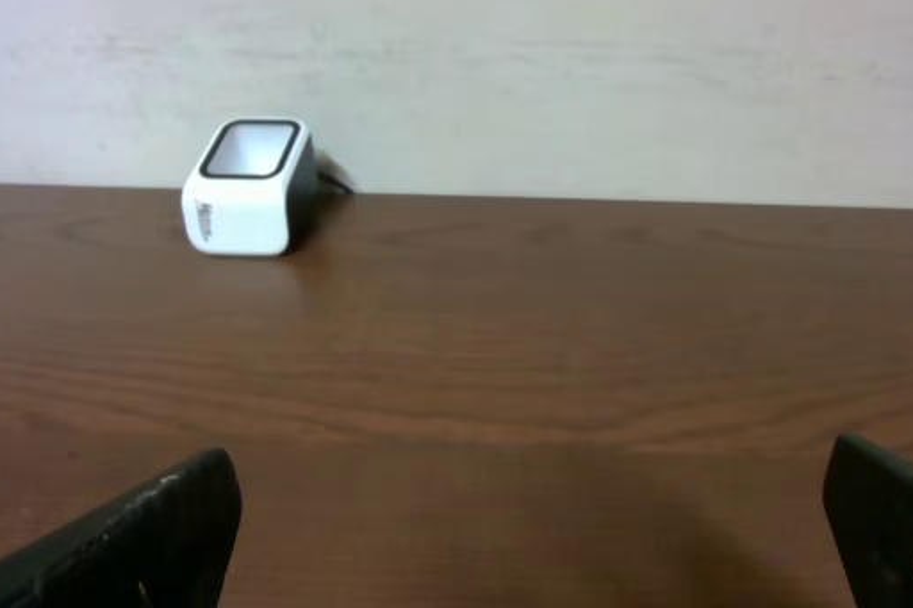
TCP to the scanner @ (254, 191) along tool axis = 381 mm
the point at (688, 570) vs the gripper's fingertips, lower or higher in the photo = lower
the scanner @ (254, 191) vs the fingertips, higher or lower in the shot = higher
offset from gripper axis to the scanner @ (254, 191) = left: 217 mm, down: 54 mm
